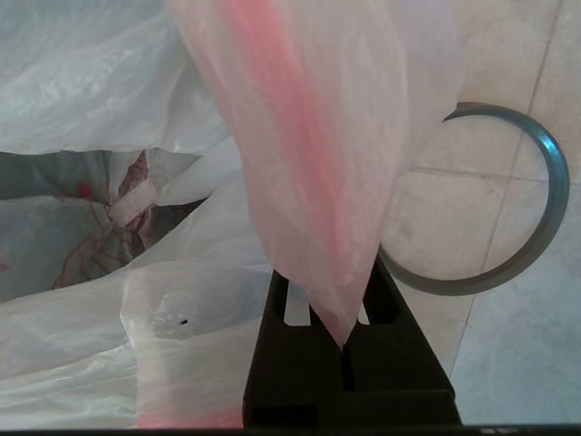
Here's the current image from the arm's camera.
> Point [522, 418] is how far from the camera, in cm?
~62.2 centimetres
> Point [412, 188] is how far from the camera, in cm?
~49.9 centimetres
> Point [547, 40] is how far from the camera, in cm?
~43.5 centimetres
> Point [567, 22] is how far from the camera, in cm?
~42.9 centimetres
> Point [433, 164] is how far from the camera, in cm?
~48.8 centimetres
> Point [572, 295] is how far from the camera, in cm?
~55.0 centimetres
